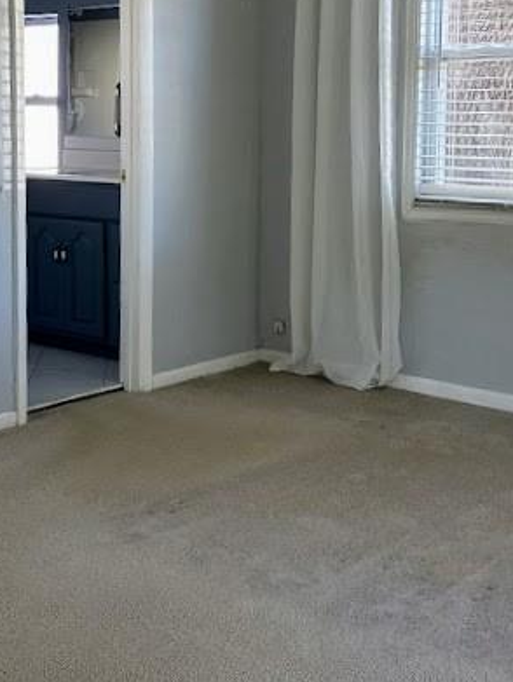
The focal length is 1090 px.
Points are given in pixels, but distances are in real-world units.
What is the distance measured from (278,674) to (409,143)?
2800mm

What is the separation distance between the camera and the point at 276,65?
16.8 ft

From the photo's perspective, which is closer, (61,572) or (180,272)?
(61,572)

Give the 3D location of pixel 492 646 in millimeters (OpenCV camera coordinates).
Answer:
(557, 716, 2708)

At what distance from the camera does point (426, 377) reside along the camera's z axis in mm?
4911

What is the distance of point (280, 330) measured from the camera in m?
5.39

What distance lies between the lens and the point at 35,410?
4523 millimetres

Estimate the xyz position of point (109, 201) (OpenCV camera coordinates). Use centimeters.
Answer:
(-74, -70, 537)

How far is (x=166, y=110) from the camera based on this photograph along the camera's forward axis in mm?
4781

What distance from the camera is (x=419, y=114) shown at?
4720mm

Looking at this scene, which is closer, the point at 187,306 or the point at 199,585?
the point at 199,585

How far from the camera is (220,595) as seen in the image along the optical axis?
292cm

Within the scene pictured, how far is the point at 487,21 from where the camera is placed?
14.7 ft

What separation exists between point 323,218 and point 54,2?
6.99 ft

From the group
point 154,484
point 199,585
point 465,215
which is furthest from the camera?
point 465,215

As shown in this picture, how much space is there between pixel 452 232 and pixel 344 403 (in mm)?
870

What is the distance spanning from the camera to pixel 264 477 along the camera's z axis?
3842mm

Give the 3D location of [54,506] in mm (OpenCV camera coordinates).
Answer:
(-642, 521, 3493)

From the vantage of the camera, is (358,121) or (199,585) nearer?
(199,585)

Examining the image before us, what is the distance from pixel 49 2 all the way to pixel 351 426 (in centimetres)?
304

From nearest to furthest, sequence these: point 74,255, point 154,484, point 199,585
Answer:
point 199,585 < point 154,484 < point 74,255

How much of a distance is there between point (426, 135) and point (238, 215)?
1015 mm

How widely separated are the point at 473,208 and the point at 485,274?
284 mm
